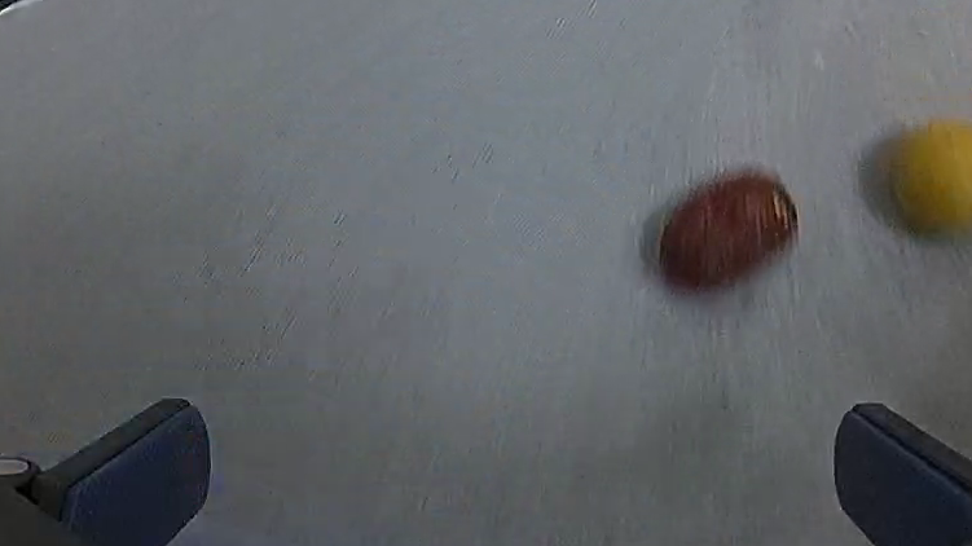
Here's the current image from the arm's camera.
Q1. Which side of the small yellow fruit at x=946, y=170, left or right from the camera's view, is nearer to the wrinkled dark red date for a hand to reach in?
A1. left

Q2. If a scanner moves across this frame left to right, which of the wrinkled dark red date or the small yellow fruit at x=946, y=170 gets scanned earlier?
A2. the wrinkled dark red date

